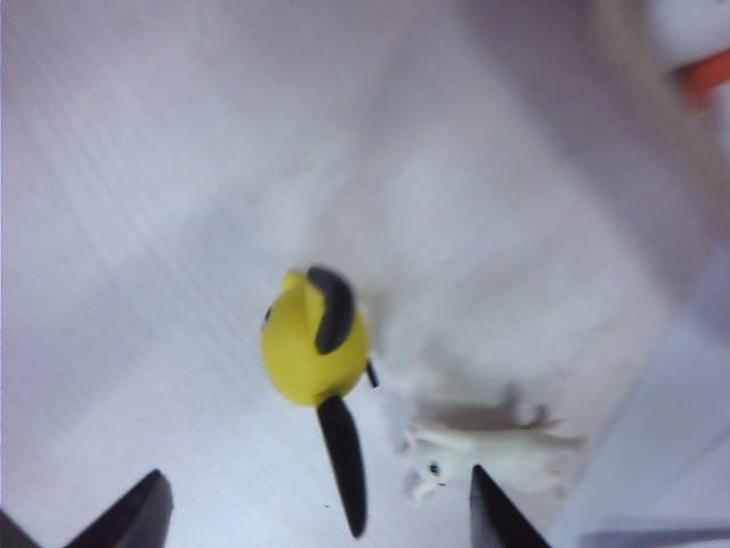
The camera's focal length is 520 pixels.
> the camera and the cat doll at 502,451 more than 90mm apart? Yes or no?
yes
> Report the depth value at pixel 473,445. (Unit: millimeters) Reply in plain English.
It's 180mm away.
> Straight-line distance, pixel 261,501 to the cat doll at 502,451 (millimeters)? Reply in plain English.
They're about 88mm apart.
